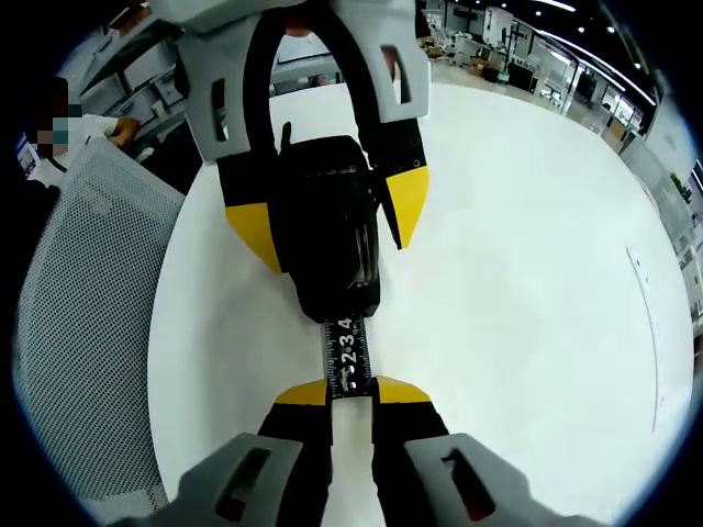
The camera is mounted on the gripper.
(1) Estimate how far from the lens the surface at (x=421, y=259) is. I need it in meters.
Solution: 0.16 m from the camera.
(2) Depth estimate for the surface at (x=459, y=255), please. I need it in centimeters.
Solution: The depth is 16 cm.
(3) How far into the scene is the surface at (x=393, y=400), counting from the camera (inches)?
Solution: That's 3 in.
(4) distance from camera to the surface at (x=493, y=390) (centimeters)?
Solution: Around 11 cm.
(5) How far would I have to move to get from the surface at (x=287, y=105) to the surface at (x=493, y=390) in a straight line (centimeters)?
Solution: It's about 45 cm.
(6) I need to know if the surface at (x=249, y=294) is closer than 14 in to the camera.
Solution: Yes.
